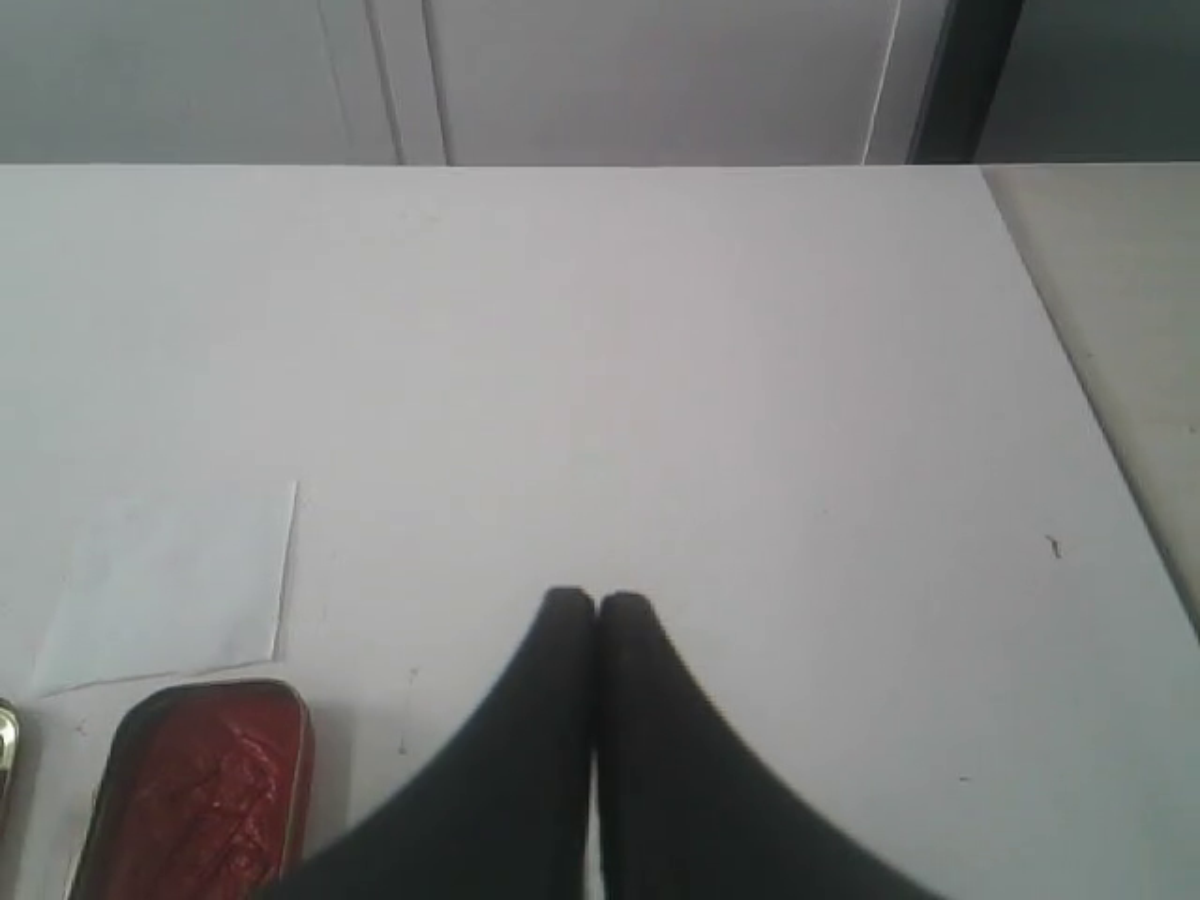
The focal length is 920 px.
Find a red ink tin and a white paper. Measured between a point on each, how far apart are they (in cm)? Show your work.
Red ink tin: at (197, 794), depth ≈ 40.2 cm
White paper: at (171, 584), depth ≈ 48.0 cm
Offset across the image ≈ 8.9 cm
Depth offset = 48.0 − 40.2 = 7.8 cm
Total distance = √(offset across the image² + depth offset²) = √(8.9² + 7.8²) = 11.8 cm
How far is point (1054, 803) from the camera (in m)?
0.383
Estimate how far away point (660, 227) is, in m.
0.652
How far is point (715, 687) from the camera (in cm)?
42.6
